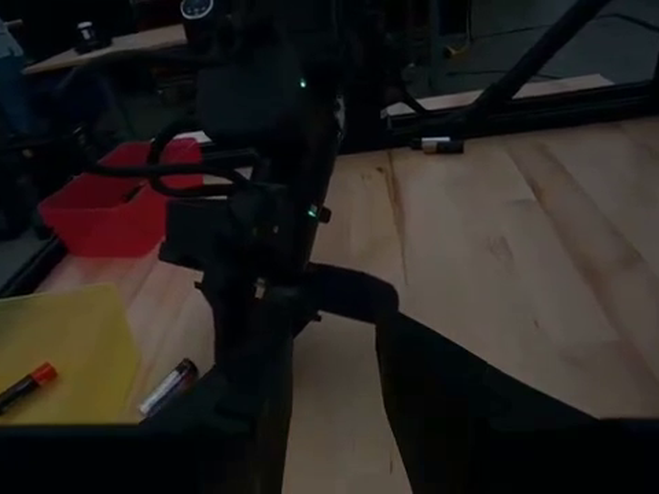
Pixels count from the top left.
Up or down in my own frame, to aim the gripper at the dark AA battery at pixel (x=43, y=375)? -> Down
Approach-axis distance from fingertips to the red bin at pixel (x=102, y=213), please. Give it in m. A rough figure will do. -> 0.35 meters
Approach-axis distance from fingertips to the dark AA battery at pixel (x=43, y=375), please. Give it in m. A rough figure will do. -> 0.20 meters
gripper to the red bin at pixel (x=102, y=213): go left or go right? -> Left
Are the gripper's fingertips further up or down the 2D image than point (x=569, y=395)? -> Up
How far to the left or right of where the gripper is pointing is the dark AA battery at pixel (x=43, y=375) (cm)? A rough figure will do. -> 21 centimeters to the left
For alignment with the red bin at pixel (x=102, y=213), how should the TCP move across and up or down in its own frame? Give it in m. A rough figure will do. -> 0.21 meters to the left; 0.07 meters down
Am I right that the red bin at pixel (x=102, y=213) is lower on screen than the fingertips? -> No
